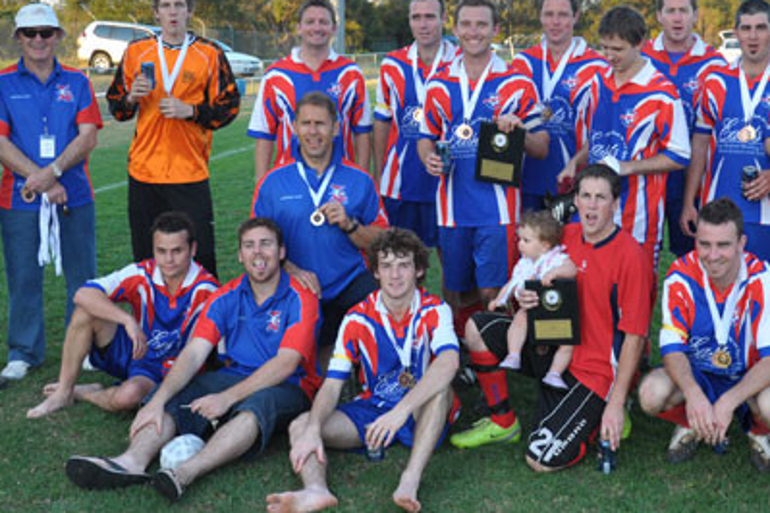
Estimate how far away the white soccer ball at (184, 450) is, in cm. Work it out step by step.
Edge pixels: (159, 467), (203, 440)
Actual size ~ 20.7 cm
Size in pixels = sqrt((203 - 159)**2 + (467 - 440)**2) = 52 px
Focal length ~ 920 px
Distance = focal length * actual size / size in pixels = 920 * 20.7 / 52 = 366.2 cm
